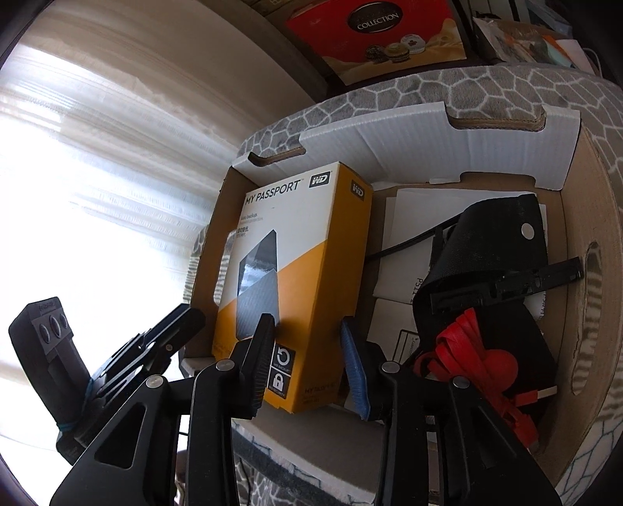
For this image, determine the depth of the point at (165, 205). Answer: approx. 15.6 in
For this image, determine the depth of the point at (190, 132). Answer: approx. 12.2 in
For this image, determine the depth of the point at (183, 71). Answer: approx. 9.6 in
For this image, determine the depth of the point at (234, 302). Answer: approx. 6.6 in
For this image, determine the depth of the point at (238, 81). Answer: approx. 12.8 in
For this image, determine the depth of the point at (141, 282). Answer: approx. 16.4 in
